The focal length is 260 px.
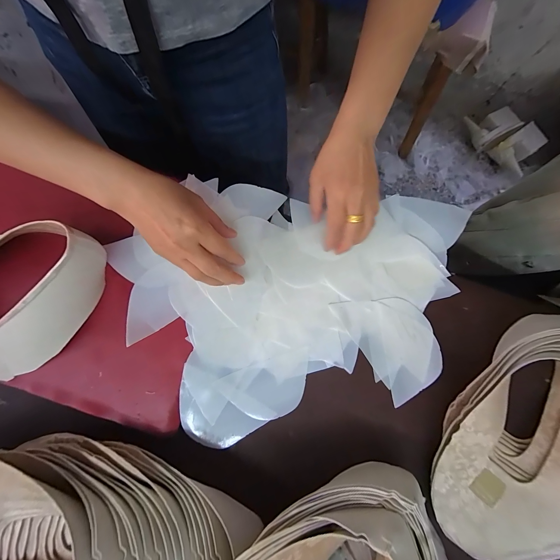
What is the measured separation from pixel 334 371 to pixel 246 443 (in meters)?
0.139

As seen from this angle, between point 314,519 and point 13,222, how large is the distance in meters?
0.443

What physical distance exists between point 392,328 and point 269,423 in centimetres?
20.0

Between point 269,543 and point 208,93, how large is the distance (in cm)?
53.1

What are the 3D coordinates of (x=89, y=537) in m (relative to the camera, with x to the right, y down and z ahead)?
(-0.155, 0.210, 0.210)

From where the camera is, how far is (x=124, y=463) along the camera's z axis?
0.250 meters

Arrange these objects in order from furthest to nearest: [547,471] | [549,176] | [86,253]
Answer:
1. [549,176]
2. [547,471]
3. [86,253]

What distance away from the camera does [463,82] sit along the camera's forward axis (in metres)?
1.172

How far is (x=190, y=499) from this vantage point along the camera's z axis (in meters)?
0.250

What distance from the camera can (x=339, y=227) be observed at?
309 mm

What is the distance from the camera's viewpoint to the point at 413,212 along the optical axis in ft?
1.199

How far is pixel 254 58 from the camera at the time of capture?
1.208 ft

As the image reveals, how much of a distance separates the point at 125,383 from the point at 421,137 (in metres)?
1.494

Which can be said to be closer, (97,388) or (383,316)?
(97,388)

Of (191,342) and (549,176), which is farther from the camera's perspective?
(549,176)

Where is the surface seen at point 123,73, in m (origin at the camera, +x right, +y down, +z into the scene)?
(-0.209, -0.275, 0.343)

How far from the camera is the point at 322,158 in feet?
0.969

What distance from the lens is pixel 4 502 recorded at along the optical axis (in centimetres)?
24.6

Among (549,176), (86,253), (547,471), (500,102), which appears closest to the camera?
(86,253)

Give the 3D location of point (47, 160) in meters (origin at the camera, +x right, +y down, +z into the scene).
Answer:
(-0.202, -0.104, 0.223)

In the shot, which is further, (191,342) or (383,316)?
(383,316)

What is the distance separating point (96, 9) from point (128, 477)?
467mm

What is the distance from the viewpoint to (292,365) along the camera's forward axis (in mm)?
330
